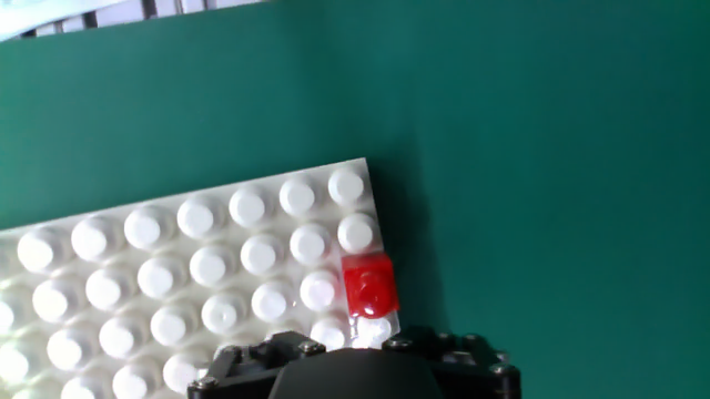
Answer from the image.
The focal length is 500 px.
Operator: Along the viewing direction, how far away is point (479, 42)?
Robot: I'd say 35.2 centimetres.
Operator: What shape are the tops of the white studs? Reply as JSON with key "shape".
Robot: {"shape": "round"}
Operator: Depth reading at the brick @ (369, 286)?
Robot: Close to 30.7 centimetres.
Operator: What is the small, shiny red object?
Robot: a toy building brick
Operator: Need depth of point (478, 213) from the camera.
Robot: Somewhere near 37.0 centimetres.
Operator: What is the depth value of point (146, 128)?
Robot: Depth: 33.2 centimetres.
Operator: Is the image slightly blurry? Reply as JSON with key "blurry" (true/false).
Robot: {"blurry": true}
